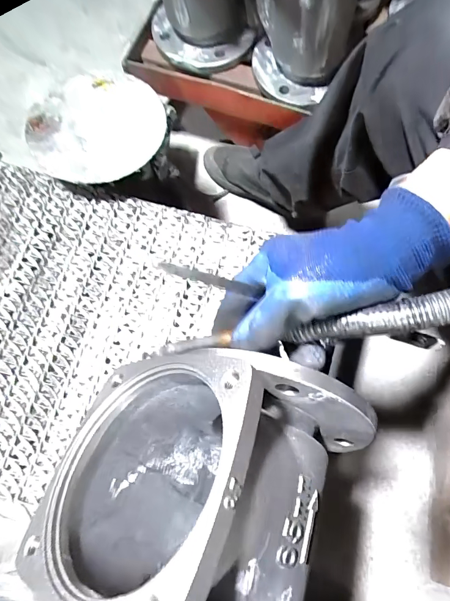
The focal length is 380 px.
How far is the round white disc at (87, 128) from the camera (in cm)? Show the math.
Edges: (24, 128), (167, 128)
Real size: about 17.6 cm
Size in the image = 167 - 24 = 143 px
Depth = focal length * real size / size in the image = 380 * 17.6 / 143 = 46.8 cm
